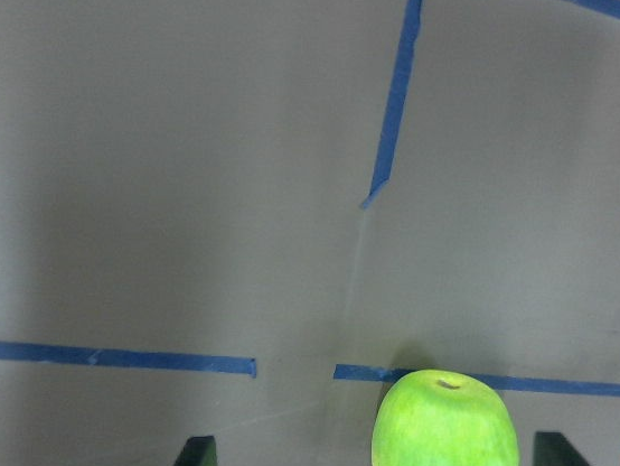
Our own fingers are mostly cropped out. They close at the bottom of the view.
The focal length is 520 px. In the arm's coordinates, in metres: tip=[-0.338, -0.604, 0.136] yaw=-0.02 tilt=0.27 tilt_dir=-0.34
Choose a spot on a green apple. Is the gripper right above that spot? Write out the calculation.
Green apple: at (445, 451)
Where the gripper would land: (290, 313)
Error right in the image ≈ 0.069 m
Error up in the image ≈ -0.065 m
Image right, in the arm's axes = (cos(yaw), sin(yaw)) = (cos(-0.02), sin(-0.02)) = (1.000, -0.020)
Image up, in the arm's axes = (-sin(yaw), cos(yaw)) = (0.020, 1.000)
Move = error right · image right + error up · image up = 0.069 · (1.000, -0.020) + (-0.065) · (0.020, 1.000) = (0.068, -0.066) m
Target = tip + move = (-0.338, -0.604) + (0.068, -0.066) = (-0.270, -0.670) m
Length of the move = √(0.068² + (-0.066)²) = 0.095 m
Lined up (within 0.02 m)? 0.095 ≥ 0.02, so no
